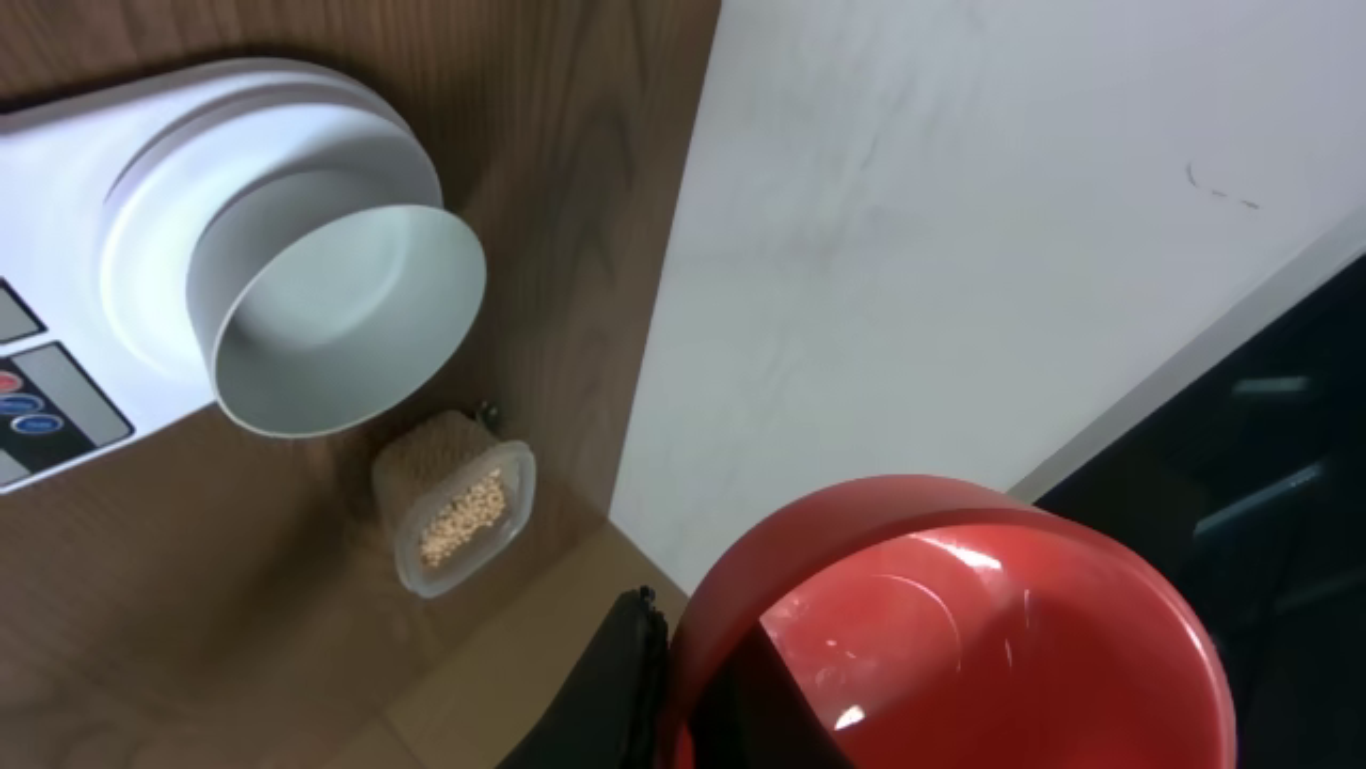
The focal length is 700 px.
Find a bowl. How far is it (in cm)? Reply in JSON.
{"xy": [321, 321], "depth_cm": 32.5}
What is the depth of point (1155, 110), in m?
0.34
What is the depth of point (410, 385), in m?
0.34
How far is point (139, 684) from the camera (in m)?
0.48
